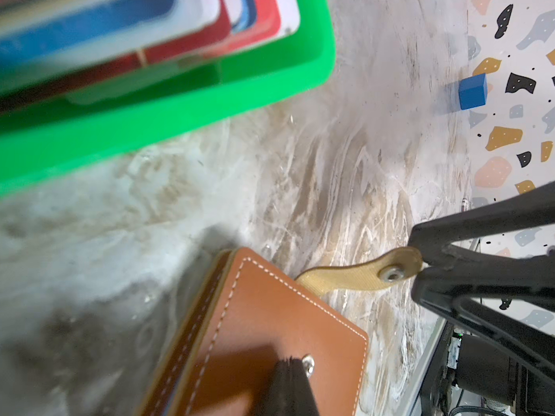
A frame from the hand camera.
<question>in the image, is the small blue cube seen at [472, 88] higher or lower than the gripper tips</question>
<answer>Higher</answer>
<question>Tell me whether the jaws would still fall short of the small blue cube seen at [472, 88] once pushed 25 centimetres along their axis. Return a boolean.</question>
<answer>True</answer>
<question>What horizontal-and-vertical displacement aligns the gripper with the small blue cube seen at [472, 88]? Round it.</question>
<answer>26 centimetres right and 8 centimetres up</answer>
